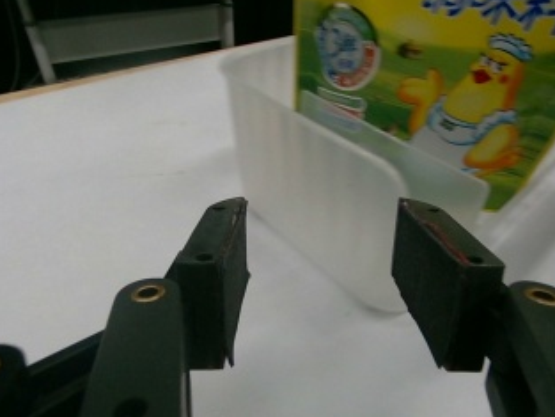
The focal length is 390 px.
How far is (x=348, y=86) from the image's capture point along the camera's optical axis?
0.699 feet

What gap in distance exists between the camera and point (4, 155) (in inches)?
11.17

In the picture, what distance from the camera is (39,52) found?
133.6 centimetres

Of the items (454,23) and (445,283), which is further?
(454,23)

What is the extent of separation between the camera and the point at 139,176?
273 mm

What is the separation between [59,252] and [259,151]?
0.13 m

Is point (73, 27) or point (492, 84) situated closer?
point (492, 84)

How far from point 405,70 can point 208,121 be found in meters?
0.19

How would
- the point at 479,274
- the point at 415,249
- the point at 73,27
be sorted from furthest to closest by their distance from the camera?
the point at 73,27, the point at 415,249, the point at 479,274

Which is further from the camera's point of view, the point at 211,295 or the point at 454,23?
the point at 454,23

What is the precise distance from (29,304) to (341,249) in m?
0.16

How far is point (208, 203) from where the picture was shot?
25.6 cm

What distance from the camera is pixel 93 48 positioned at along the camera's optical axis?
1472 mm

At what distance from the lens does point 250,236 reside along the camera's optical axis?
23.5cm

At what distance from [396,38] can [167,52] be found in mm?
1707

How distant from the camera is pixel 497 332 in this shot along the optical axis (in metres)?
0.07

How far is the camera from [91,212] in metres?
0.24

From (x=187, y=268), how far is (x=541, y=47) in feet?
0.59

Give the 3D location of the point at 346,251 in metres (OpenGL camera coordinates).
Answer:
(0.035, -0.021, -0.193)

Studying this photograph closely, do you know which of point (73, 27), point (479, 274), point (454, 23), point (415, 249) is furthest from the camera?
point (73, 27)

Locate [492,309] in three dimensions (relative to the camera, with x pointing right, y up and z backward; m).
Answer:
(0.040, -0.019, -0.071)

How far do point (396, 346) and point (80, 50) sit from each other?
5.364 feet

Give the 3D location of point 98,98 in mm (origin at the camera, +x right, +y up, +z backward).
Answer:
(-166, 102, -357)
